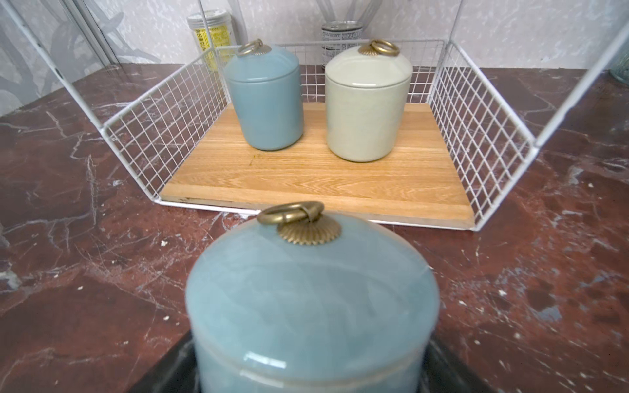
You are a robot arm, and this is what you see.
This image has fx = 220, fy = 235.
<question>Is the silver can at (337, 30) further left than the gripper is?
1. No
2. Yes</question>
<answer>1</answer>
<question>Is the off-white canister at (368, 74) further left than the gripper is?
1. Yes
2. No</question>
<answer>2</answer>
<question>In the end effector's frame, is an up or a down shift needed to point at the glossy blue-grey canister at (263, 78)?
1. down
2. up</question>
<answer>2</answer>
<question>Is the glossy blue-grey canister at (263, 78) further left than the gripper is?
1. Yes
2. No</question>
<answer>1</answer>
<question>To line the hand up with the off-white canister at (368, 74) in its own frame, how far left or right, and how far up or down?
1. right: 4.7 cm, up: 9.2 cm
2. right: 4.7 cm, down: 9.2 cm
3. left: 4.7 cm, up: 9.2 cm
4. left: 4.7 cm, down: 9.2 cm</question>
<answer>1</answer>
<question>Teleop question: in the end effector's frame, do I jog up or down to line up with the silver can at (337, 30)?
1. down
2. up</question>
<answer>2</answer>
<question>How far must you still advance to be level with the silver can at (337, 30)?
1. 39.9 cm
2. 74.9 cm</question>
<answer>1</answer>
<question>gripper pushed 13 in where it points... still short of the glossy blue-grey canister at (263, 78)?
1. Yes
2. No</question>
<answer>2</answer>
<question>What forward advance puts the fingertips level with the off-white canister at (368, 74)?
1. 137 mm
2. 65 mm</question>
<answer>1</answer>
